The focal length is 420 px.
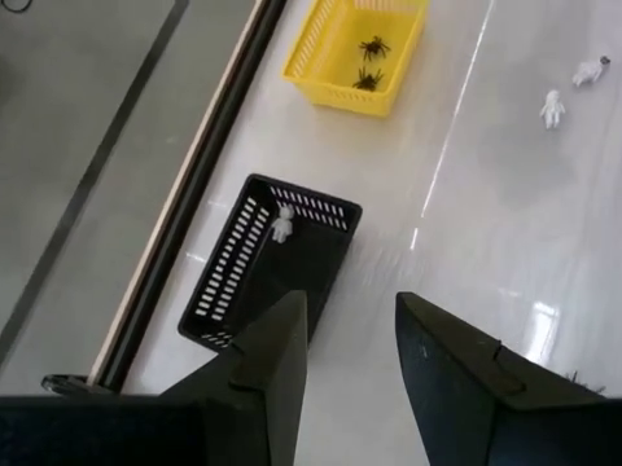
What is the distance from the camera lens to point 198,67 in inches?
66.15

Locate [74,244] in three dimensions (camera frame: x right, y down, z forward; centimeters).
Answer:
(-89.1, 4.1, 157.9)

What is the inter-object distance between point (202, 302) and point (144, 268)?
0.100m

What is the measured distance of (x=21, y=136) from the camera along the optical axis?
1.856 m

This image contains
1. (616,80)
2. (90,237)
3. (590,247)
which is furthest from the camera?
(90,237)

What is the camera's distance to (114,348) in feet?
1.354

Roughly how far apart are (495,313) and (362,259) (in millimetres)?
122

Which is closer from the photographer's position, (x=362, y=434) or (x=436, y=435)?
(x=436, y=435)

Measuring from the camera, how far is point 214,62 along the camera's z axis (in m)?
1.664

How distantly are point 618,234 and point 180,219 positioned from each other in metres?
0.400

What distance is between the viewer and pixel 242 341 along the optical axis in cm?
7.6

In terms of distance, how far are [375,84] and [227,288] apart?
0.255m

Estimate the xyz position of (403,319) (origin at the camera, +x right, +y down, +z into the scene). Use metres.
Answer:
(0.021, 0.020, 0.096)

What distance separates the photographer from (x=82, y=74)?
73.80 inches

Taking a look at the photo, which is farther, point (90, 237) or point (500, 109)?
point (90, 237)

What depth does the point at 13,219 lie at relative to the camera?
1.713 m

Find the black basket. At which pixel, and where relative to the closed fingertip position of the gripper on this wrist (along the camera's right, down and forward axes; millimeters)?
(266, 263), offset (-54, 9, 297)

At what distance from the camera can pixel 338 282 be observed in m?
0.388
